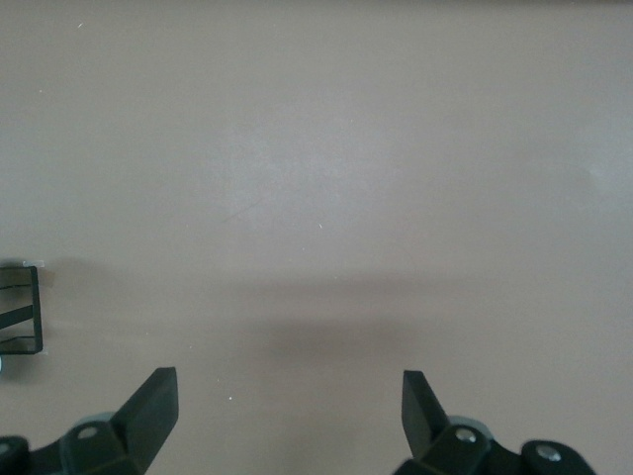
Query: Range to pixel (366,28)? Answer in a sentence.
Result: Along the camera's viewing axis, pixel (366,28) is 0.553 m out.
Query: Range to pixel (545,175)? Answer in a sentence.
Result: Along the camera's viewing axis, pixel (545,175) is 0.573 m out.
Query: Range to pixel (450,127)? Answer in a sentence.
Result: Along the camera's viewing axis, pixel (450,127) is 0.565 m out.
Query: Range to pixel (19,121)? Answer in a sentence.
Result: Along the camera's viewing axis, pixel (19,121) is 0.553 m out.
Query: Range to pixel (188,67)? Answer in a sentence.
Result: Along the camera's viewing axis, pixel (188,67) is 0.552 m out.
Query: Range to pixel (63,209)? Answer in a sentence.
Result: Along the camera's viewing axis, pixel (63,209) is 0.563 m out.
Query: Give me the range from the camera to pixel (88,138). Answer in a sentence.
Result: Pixel (88,138) lies at roughly 0.557 m from the camera.
